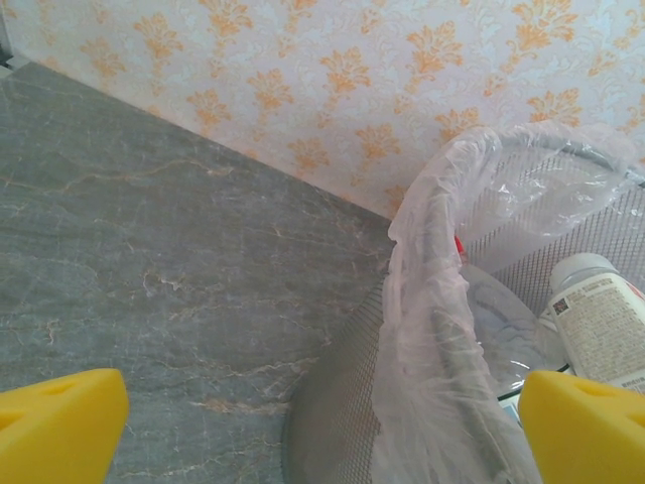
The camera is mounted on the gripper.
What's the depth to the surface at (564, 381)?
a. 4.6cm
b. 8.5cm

b

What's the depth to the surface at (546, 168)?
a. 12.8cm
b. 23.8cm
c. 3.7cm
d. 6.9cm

b

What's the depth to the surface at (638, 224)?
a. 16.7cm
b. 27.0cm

b

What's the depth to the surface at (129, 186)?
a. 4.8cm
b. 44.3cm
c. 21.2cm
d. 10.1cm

b

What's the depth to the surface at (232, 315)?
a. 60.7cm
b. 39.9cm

b

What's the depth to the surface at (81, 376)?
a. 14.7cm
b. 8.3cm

b

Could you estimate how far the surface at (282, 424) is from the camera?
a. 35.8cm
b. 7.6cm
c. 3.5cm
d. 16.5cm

a

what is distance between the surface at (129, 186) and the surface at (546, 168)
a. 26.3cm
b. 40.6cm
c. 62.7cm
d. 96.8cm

b

